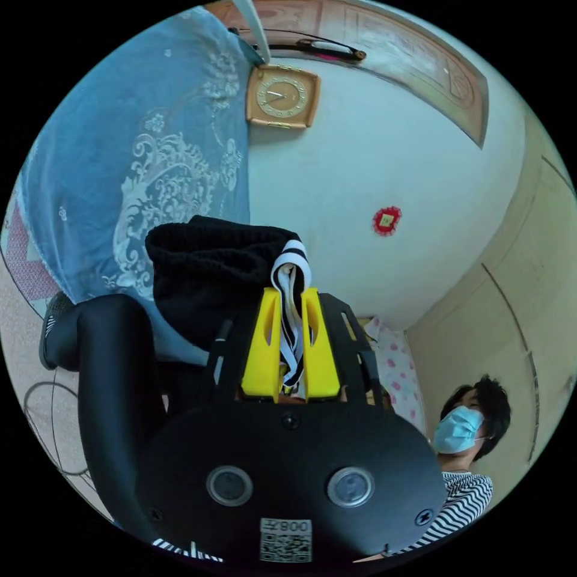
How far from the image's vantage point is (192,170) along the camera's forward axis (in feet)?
1.113

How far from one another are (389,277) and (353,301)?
0.532m

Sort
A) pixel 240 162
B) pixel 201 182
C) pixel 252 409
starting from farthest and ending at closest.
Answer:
pixel 240 162, pixel 201 182, pixel 252 409

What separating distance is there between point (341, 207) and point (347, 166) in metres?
0.317

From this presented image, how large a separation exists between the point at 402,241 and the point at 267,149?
1362 mm

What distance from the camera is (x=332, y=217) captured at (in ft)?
3.958

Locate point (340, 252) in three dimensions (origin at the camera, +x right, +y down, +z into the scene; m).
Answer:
(0.436, -0.382, 1.465)

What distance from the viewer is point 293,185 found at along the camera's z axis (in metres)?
1.019

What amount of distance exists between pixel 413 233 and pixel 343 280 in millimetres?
855

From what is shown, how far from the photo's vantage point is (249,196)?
106.4cm

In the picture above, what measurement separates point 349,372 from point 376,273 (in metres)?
1.827

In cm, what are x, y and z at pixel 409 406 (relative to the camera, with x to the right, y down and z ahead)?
(144.5, 137.3, 150.1)

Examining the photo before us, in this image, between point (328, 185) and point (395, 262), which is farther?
point (395, 262)

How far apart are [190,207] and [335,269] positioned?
1431 mm

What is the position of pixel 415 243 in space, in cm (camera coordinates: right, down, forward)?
(118.9, -49.4, 132.8)

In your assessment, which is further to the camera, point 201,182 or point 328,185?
point 328,185

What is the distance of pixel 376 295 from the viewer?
75.89 inches

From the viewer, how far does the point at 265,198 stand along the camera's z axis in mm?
1082

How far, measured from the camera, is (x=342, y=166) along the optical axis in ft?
2.956

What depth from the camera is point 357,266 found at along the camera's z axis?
5.228ft

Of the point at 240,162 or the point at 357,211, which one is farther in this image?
the point at 357,211

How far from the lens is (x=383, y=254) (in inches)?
57.77

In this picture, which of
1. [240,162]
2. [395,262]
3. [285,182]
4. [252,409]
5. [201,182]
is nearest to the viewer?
[252,409]
